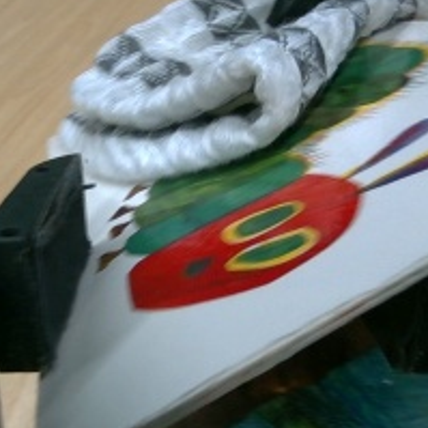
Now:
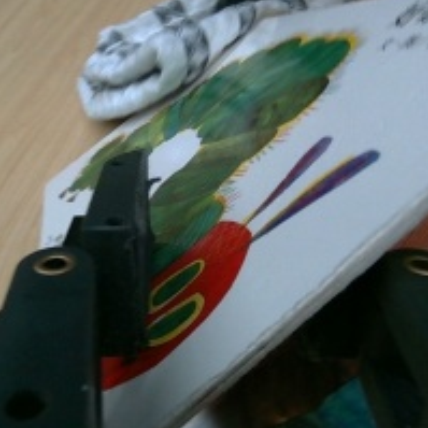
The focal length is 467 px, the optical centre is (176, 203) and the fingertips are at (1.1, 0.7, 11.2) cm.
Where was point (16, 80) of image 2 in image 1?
[23, 48]
